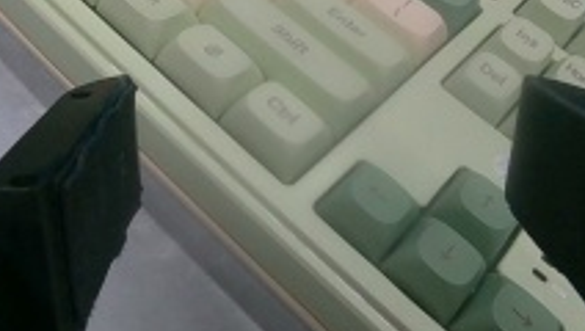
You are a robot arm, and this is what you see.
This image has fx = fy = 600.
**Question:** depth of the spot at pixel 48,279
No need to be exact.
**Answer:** Maybe 7cm.

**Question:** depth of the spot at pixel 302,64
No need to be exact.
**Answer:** Maybe 15cm.

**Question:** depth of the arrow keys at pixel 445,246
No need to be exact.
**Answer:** Maybe 13cm.

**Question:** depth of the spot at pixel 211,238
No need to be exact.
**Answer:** Maybe 15cm.

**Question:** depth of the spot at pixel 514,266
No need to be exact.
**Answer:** Maybe 14cm.

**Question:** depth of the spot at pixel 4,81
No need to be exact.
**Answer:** Maybe 16cm.

